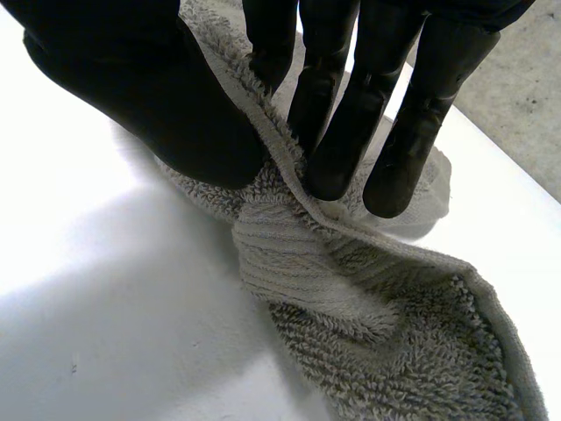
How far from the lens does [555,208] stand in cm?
50.7

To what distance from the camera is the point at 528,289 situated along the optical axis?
36.4cm

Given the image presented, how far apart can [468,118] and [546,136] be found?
11.4cm

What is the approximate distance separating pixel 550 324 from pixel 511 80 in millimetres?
380

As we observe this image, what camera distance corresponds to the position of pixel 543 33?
1.637 ft

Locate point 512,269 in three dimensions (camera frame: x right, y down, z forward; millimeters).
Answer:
(255, 67, 372)

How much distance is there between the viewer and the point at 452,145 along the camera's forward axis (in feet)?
1.62

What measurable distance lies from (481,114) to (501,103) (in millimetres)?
32

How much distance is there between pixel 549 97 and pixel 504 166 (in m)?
0.12

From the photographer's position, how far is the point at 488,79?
55.5 centimetres

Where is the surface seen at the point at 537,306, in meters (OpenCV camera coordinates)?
(0.271, 0.103, 0.356)

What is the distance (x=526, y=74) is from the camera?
0.52m

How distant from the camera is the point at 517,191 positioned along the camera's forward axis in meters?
0.49

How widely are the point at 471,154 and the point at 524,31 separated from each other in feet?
0.68

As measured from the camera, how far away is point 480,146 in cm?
53.1

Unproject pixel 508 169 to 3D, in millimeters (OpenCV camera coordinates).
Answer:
(354, -58, 524)

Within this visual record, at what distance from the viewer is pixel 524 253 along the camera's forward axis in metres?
0.40

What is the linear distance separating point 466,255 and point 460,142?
231 millimetres
